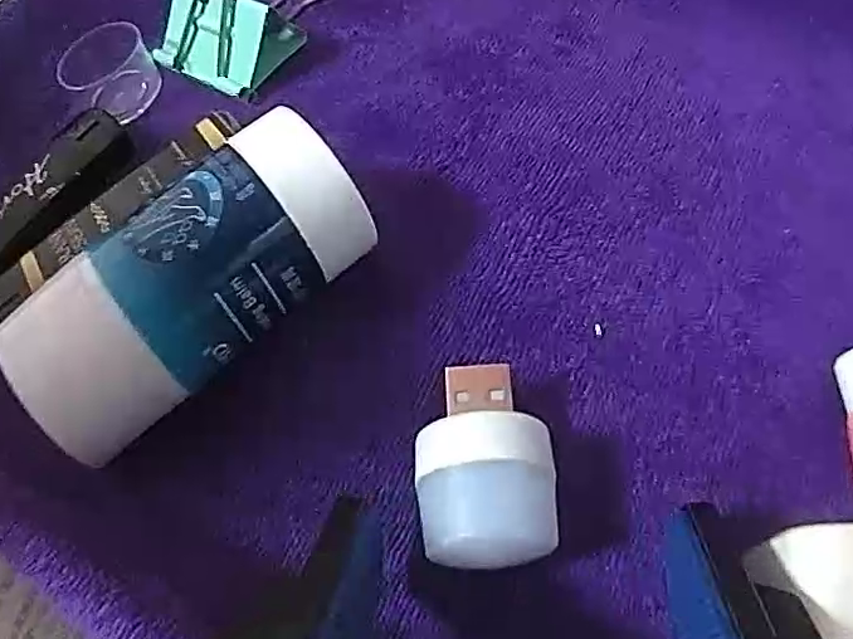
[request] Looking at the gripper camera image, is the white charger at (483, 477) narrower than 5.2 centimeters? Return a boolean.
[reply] True
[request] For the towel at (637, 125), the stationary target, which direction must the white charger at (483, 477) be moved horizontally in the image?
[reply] Right
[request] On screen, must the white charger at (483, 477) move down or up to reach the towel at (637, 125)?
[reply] Up
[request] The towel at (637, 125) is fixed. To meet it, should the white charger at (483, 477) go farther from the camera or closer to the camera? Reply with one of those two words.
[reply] Farther
